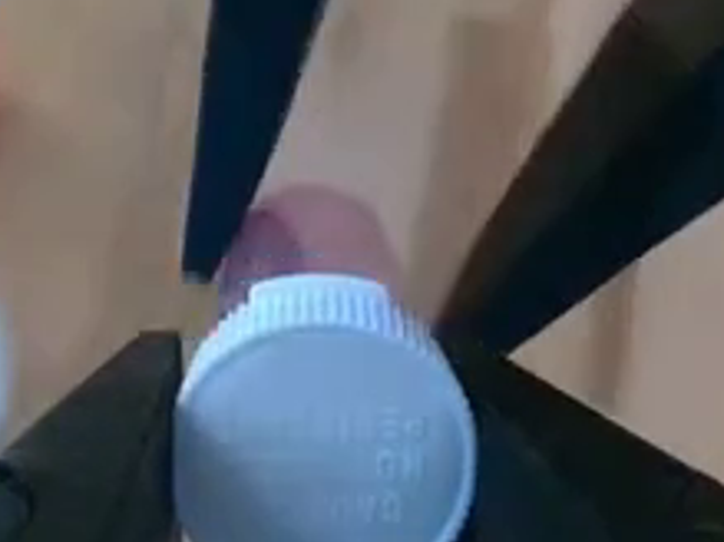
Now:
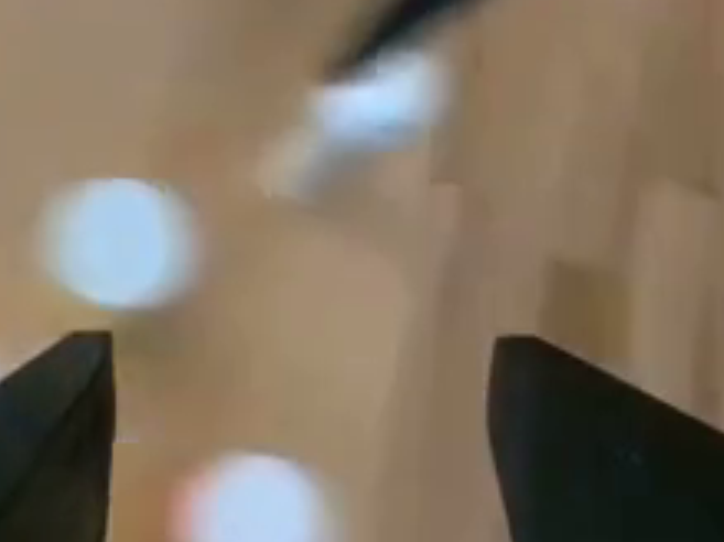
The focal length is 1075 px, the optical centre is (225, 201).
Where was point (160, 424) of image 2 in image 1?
out of view
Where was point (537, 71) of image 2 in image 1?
out of view
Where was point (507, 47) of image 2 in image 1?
out of view
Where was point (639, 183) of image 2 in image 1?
out of view
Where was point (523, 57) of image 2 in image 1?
out of view
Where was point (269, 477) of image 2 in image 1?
out of view
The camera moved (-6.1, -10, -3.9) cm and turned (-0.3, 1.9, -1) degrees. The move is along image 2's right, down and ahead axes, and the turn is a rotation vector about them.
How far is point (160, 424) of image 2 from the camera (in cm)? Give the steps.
Match in image 1: out of view, so can't triangulate
Depth by eye ≈ 26.5 cm
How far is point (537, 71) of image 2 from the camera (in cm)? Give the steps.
Match in image 1: out of view, so can't triangulate
Depth by eye ≈ 48.4 cm
